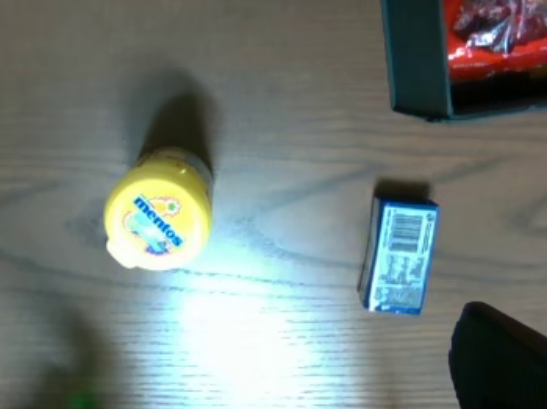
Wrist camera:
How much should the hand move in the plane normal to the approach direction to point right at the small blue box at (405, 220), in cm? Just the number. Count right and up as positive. (+12.5, -11.5)
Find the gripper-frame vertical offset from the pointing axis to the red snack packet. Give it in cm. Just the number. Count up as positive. +1.2
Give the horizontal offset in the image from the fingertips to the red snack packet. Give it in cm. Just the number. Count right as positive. +17.1
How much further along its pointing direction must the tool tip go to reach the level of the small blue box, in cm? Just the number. 20.5
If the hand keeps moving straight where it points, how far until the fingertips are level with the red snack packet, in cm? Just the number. 21.2
